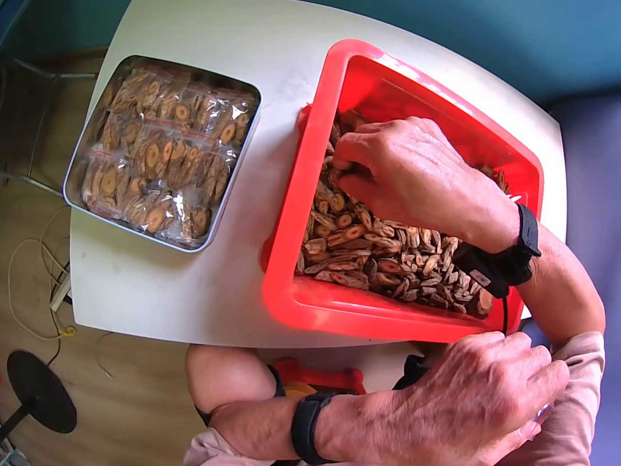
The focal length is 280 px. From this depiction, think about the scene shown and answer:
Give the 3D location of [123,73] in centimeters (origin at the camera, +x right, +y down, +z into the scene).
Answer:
(-22.6, -19.7, 24.1)

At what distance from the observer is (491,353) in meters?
0.13

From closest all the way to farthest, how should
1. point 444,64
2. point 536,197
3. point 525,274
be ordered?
point 525,274 < point 536,197 < point 444,64

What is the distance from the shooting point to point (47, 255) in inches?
21.73

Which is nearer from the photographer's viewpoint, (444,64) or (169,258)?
(169,258)

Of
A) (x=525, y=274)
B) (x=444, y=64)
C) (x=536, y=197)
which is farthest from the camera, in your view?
(x=444, y=64)

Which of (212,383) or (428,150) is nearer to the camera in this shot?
(428,150)

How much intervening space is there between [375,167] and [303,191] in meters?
0.06

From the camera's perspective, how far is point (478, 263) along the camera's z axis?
229 millimetres

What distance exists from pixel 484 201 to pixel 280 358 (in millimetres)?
739

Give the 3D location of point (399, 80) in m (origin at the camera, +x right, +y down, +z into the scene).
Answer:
(0.080, -0.134, 0.210)

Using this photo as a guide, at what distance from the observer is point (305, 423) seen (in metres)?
0.18

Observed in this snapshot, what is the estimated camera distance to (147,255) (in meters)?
0.28

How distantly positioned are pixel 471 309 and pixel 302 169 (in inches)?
10.42

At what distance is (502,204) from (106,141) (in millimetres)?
401

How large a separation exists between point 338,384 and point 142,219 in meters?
0.69

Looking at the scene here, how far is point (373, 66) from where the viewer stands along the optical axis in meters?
0.20

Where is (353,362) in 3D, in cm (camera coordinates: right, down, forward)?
(15.0, 44.2, 87.5)

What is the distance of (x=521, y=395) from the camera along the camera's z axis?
9.8 centimetres

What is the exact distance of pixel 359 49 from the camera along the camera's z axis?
0.19m

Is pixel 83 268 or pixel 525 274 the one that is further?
pixel 83 268

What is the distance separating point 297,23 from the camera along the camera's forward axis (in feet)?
1.03

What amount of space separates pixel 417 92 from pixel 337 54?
8.3 centimetres
